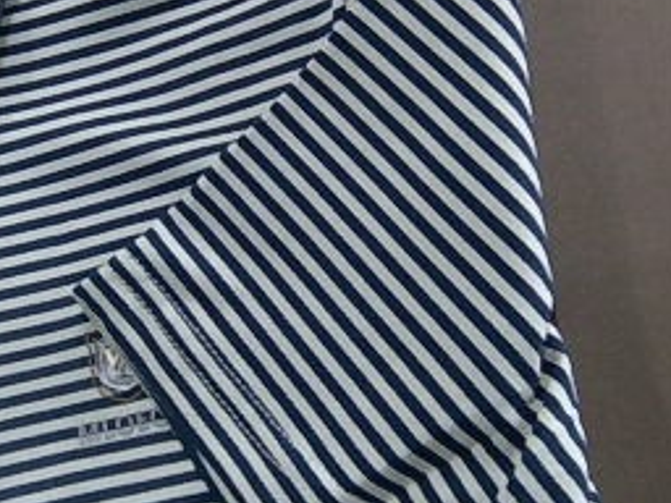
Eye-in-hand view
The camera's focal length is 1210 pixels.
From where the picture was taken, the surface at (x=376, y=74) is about 12.3 inches away.
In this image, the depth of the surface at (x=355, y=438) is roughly 11.5 inches.
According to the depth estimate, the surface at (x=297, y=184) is 12.5 inches from the camera.
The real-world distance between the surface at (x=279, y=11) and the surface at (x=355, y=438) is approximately 4.8 inches.
